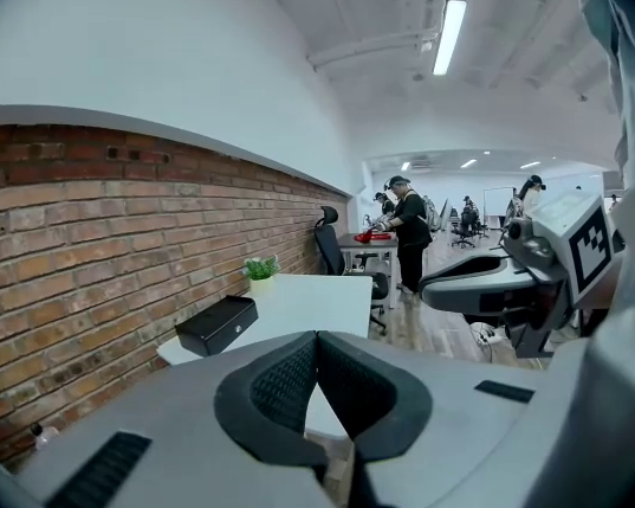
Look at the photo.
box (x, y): column 216, row 323
